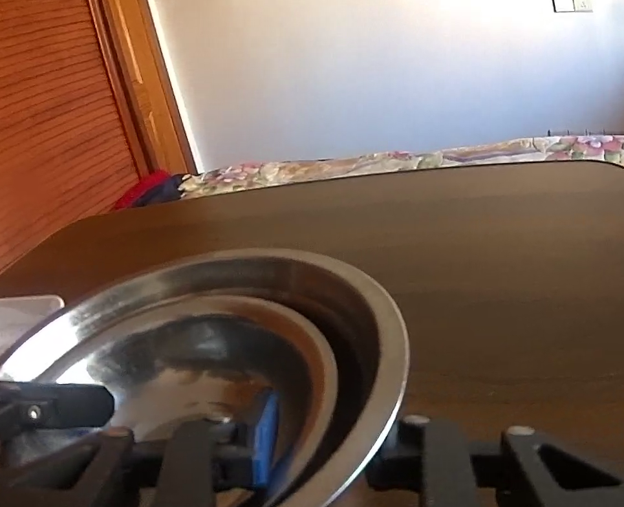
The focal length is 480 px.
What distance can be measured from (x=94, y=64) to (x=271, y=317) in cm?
137.9

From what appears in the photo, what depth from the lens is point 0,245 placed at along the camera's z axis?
965 millimetres

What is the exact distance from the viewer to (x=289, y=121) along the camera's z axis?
228.8cm

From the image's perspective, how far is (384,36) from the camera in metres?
1.939

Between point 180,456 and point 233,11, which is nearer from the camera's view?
point 180,456

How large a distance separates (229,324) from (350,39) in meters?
2.076

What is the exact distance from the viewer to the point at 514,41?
5.744ft

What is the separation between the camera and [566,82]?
5.715 feet

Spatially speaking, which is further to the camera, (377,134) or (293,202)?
(377,134)

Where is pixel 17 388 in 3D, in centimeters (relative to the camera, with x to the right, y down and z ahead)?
(-11.5, 5.1, 15.5)

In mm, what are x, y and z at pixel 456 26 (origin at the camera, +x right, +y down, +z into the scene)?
(606, -969, 1809)

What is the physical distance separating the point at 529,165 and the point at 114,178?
48.62 inches

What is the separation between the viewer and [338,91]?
213.0cm

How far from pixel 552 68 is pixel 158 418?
6.821 ft

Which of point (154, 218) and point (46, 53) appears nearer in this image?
point (154, 218)

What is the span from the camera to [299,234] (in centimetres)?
37.9

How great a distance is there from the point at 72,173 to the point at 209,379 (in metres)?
1.207

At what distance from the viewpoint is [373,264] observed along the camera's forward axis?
31.1cm

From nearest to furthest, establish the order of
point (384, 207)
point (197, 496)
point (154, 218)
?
1. point (197, 496)
2. point (384, 207)
3. point (154, 218)

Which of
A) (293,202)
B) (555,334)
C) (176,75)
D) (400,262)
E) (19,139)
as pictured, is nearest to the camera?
(555,334)

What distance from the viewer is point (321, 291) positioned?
0.556 feet

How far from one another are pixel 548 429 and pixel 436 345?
7.5cm

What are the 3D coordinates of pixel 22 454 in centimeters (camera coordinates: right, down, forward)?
(-11.7, 7.9, 15.5)
